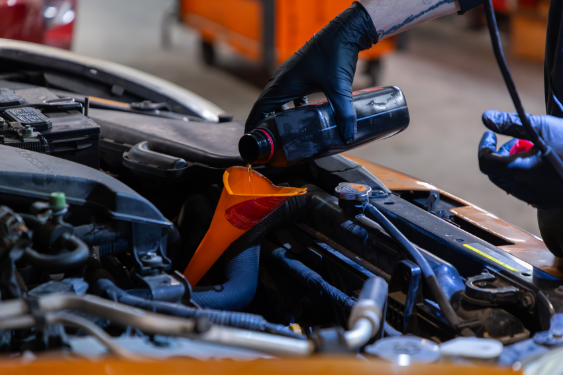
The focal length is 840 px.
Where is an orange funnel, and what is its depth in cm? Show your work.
Pixel: (236, 215)
Edge pixels: (186, 278), (267, 178)
Size in the image = √((267 - 186)² + (278 - 178)²) = 129 px
Actual size ≈ 17.8 cm
Distance = focal length × actual size / size in the image = 840 × 17.8 / 129 = 115.9 cm
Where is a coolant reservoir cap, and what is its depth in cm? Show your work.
Pixel: (352, 192)
Edge pixels: (334, 190), (371, 193)
Size in the image = √((371 - 334)² + (193 - 190)²) = 37 px
Actual size ≈ 5.1 cm
Distance = focal length × actual size / size in the image = 840 × 5.1 / 37 = 115.8 cm
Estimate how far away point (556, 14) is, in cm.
117.9
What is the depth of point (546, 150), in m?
1.021
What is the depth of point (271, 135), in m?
1.170
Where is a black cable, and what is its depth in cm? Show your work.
Pixel: (422, 266)
Edge pixels: (368, 204), (469, 334)
Size in the image = √((469 - 368)² + (334 - 204)²) = 165 px
Actual size ≈ 21.0 cm
Distance = focal length × actual size / size in the image = 840 × 21.0 / 165 = 106.9 cm
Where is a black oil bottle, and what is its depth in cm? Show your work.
Pixel: (323, 130)
Edge pixels: (238, 150), (407, 108)
Size in the image = √((407 - 238)² + (150 - 108)²) = 174 px
Actual size ≈ 25.1 cm
Distance = focal length × actual size / size in the image = 840 × 25.1 / 174 = 121.2 cm
